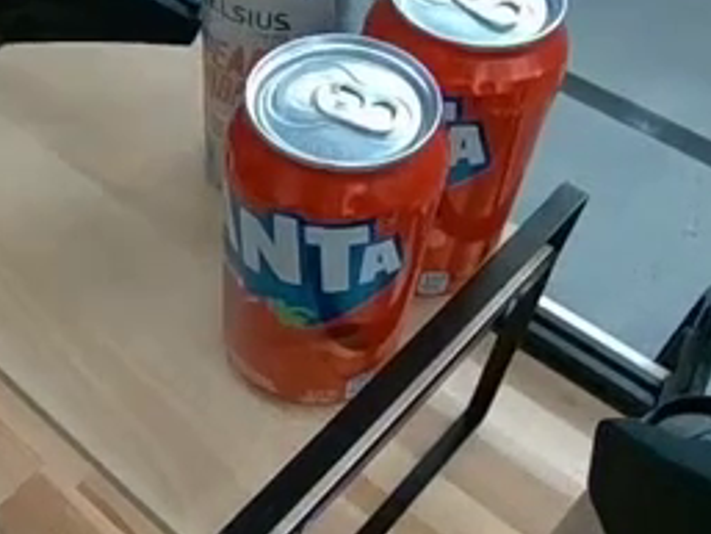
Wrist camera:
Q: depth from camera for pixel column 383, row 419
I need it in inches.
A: It's 12 in away.
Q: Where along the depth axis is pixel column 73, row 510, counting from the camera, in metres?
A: Looks like 0.44 m.
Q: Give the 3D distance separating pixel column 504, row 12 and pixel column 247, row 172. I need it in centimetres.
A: Estimated: 10 cm.
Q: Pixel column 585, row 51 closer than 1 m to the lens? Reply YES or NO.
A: NO
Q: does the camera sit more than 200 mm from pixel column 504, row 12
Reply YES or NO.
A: YES
